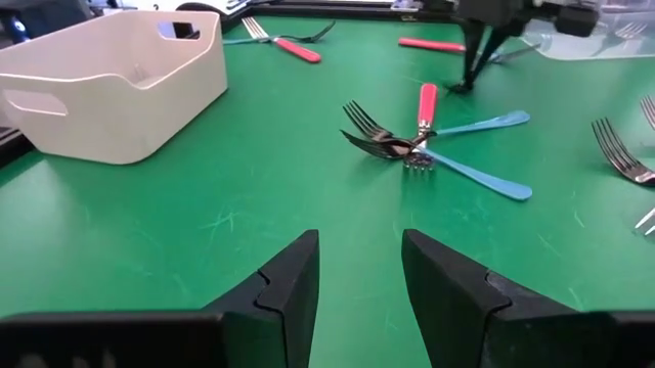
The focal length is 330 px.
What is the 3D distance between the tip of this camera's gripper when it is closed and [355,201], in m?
0.138

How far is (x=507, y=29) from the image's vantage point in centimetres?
32.5

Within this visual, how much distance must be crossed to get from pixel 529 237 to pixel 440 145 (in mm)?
113

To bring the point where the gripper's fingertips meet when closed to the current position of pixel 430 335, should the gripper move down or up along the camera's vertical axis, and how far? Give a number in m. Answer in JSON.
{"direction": "down", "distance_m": 0.019}

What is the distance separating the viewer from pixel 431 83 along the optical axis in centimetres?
38.9

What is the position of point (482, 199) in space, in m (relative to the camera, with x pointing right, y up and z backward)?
(0.112, -0.009, -0.245)

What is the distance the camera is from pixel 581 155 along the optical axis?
28.1 centimetres

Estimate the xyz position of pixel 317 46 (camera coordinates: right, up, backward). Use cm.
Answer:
(-2.0, 21.8, -51.1)

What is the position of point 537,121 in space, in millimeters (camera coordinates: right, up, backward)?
(205, 66, -326)

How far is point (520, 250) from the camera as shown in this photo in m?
0.209

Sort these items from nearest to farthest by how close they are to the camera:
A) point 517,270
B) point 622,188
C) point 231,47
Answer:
point 517,270 < point 622,188 < point 231,47

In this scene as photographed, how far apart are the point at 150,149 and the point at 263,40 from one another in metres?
0.321

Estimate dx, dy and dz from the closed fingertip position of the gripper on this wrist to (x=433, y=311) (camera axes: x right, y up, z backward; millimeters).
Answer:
(15, -12, 27)

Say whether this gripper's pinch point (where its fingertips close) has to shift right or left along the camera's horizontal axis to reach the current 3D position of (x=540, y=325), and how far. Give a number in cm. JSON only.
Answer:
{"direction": "right", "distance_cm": 2.0}

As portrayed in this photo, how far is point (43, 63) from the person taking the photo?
0.317 m

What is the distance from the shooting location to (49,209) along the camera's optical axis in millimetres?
252

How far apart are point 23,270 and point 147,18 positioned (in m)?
0.319

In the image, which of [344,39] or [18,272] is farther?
[344,39]

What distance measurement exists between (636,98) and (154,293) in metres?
0.489

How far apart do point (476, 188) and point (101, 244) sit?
0.272 m

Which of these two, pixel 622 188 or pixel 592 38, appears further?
pixel 592 38

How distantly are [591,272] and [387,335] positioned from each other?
0.130 metres

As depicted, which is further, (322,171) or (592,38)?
(592,38)

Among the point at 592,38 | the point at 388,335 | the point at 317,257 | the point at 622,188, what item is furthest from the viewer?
the point at 592,38

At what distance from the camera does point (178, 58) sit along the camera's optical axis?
413 millimetres

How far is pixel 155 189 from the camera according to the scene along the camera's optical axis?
0.266 meters

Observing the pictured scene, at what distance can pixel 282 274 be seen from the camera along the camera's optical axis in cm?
7.3
